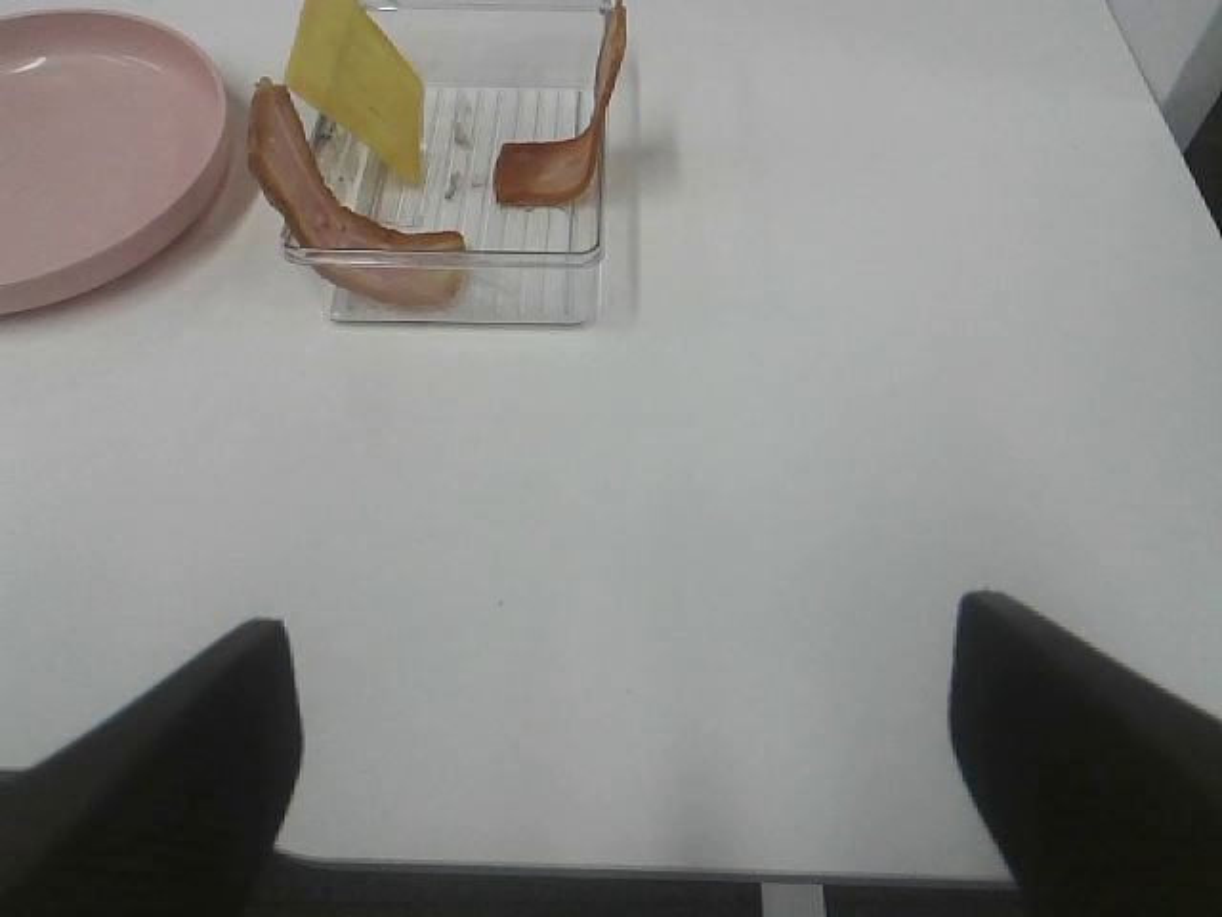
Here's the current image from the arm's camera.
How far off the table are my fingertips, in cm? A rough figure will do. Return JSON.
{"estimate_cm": 21}

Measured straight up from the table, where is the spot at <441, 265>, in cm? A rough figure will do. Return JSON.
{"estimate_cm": 4}

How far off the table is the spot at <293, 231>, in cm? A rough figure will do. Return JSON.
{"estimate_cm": 5}

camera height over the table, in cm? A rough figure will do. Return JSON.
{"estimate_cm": 33}

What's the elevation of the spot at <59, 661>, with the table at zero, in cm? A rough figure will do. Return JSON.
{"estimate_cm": 0}

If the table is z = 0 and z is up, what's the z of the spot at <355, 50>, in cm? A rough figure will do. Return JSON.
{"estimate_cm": 5}

